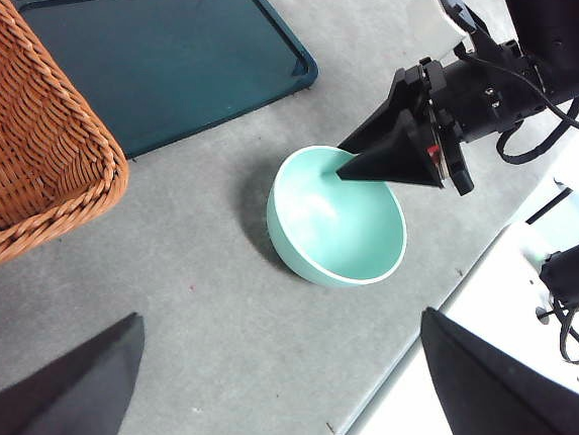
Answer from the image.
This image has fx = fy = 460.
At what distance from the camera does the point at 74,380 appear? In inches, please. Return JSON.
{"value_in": 3.5}
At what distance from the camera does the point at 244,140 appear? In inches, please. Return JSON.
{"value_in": 16.4}
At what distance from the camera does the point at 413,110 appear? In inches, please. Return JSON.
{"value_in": 14.0}
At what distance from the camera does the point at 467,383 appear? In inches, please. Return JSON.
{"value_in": 3.8}
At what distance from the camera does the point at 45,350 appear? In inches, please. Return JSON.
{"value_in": 10.8}
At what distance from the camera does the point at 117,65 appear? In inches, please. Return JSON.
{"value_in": 15.1}
